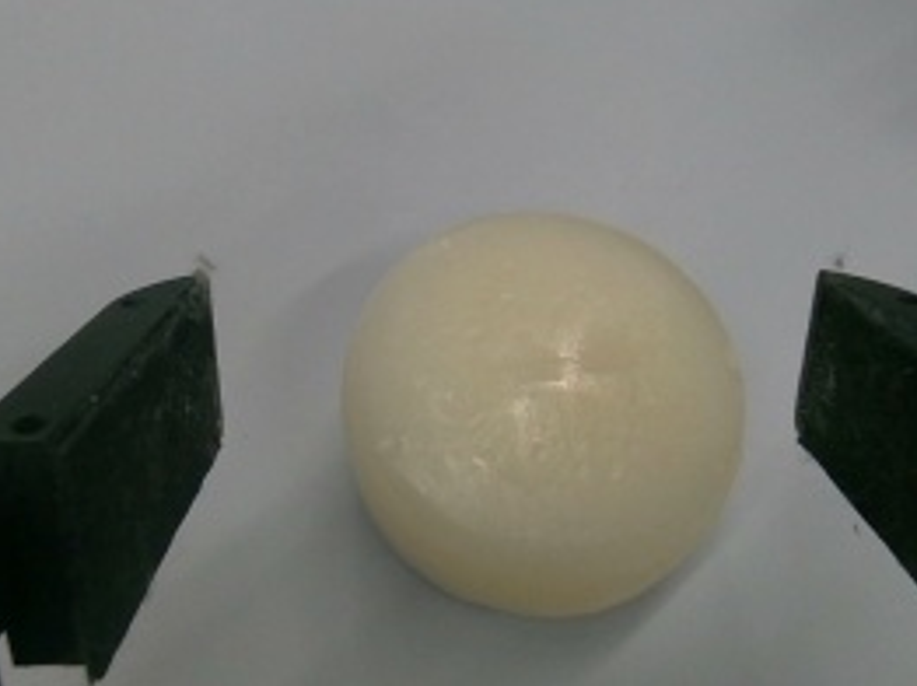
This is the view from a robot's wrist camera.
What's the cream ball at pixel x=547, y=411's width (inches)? 2.5
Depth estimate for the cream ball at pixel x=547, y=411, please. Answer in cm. 11.6
